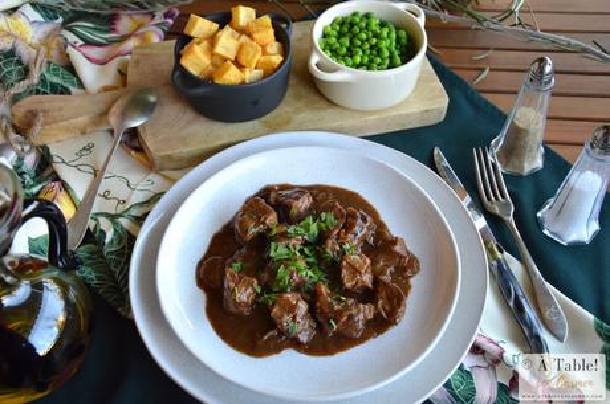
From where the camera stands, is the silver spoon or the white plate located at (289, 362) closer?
white plate
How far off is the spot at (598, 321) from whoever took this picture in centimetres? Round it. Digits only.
65
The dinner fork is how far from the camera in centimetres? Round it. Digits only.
71
